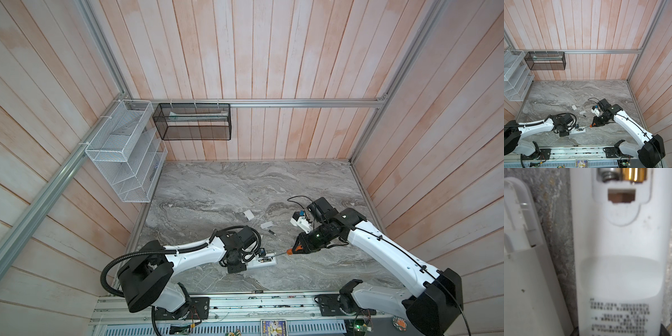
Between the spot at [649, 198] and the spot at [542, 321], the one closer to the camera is the spot at [649, 198].
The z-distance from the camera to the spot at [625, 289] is 67mm.
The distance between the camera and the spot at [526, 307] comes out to 91mm.
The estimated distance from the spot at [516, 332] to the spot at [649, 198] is 108mm.
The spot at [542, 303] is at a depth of 90mm.
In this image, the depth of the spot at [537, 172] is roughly 87mm.
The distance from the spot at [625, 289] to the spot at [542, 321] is 57mm.
